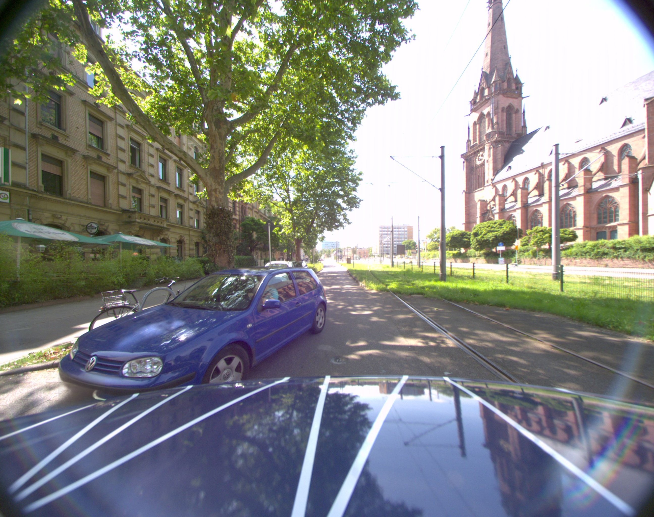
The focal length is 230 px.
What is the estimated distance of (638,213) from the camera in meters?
27.9

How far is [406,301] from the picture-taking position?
857 centimetres

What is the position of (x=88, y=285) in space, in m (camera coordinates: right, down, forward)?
(-9.30, 0.94, 8.91)

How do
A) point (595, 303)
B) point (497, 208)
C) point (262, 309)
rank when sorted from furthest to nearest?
point (497, 208), point (595, 303), point (262, 309)

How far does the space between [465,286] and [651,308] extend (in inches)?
224

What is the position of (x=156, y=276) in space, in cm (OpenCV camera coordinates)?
(-939, 85, 1252)

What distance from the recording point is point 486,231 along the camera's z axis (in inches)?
1633

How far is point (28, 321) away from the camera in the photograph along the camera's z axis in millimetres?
6252

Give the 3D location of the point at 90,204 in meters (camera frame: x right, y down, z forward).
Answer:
(-15.25, -3.63, 14.71)

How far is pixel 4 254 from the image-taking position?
270 inches

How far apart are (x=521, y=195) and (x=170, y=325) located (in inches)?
2515

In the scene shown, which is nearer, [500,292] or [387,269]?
[500,292]

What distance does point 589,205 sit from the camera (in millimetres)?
38405

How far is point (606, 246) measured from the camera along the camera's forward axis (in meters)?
25.1

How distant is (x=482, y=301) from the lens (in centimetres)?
745

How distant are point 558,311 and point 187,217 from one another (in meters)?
29.1

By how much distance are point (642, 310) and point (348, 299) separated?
8.05m

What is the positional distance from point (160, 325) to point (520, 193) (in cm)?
6423

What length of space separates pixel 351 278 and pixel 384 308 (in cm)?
1099

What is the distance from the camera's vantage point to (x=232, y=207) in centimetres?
3633

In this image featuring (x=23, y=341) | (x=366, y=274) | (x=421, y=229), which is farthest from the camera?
(x=421, y=229)

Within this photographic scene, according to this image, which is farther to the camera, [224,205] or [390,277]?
[390,277]

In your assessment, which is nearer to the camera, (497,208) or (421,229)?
(421,229)
